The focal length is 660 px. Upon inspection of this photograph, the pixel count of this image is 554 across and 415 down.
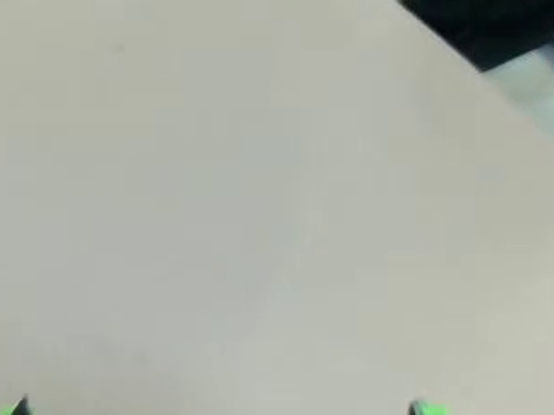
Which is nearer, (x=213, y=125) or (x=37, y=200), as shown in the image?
(x=37, y=200)

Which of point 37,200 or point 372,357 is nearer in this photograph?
point 37,200

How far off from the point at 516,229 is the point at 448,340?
10.5 cm

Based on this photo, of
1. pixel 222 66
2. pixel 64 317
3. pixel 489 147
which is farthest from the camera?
pixel 489 147

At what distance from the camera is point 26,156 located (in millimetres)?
372

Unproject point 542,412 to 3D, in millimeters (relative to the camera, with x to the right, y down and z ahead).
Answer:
(198, 149, 449)

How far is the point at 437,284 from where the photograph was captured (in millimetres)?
443

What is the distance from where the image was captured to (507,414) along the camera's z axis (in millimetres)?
439

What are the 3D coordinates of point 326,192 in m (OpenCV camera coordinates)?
(0.032, -0.009, 0.431)

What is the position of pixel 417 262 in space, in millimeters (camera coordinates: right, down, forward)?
(95, 37, 442)

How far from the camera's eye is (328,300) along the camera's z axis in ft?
1.356

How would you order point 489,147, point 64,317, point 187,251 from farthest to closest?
point 489,147 > point 187,251 > point 64,317

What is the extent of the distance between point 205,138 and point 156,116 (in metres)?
0.034

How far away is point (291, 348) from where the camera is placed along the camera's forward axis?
0.398 meters

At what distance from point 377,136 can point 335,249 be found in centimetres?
8.8

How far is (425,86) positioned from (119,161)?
23.1cm

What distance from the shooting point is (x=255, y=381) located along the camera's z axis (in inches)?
15.19

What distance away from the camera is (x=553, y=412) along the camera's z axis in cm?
45.3

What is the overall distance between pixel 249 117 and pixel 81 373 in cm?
19.1

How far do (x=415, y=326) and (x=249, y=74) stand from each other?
0.654 ft

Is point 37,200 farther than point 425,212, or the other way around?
point 425,212

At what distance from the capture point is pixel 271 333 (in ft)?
1.301

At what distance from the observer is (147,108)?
0.404 m
